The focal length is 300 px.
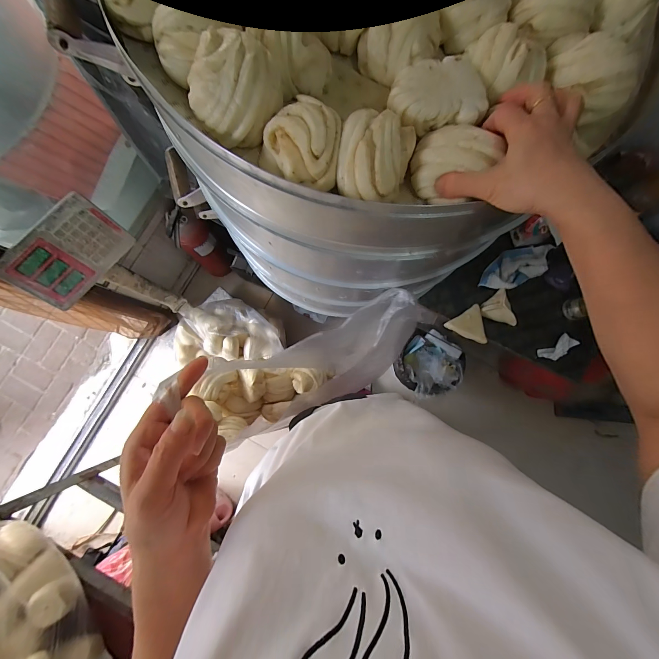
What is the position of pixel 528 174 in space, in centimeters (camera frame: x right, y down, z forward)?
(17.0, -13.2, 25.6)

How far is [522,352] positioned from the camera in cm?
86.6

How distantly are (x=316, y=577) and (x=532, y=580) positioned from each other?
121 mm

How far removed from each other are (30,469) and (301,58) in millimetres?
1709

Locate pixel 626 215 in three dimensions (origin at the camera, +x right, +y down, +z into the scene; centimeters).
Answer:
(22.8, -8.7, 23.0)

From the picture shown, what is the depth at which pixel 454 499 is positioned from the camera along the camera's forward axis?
7.67 inches

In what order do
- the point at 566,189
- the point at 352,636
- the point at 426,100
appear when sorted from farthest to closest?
the point at 426,100, the point at 566,189, the point at 352,636

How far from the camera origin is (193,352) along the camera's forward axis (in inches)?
43.30

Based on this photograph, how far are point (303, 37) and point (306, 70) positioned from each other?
0.028 m

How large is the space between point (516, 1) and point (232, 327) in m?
1.002

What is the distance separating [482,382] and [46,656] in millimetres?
1474

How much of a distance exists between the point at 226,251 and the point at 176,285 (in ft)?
0.990

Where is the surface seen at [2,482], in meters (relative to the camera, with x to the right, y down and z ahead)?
(-1.518, 0.709, 1.391)

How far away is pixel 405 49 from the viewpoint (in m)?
0.330

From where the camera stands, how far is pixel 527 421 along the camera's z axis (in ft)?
4.153

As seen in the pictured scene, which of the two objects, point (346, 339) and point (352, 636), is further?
point (346, 339)

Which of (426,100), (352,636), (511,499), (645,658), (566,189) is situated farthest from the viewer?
(426,100)

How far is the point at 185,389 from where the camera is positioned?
0.861 ft

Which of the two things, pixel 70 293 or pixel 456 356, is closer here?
pixel 70 293

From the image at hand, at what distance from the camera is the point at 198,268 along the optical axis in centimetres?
133.5

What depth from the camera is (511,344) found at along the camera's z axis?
0.853 m

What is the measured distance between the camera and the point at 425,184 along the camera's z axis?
12.58 inches

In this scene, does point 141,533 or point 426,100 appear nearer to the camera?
point 141,533
